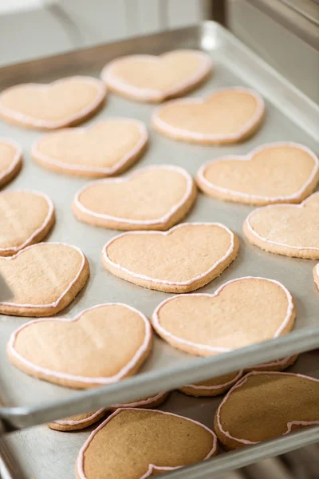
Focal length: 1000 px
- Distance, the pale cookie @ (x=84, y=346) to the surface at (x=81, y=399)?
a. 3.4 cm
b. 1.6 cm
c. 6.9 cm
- c
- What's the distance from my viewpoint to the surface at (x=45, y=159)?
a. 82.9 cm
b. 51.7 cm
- a
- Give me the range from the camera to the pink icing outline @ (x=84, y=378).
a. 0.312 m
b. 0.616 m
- b
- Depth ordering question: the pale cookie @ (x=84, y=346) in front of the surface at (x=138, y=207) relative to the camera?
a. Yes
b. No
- a
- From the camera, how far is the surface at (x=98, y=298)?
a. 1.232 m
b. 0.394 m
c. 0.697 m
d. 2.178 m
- c
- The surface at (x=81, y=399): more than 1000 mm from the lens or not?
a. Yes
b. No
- b
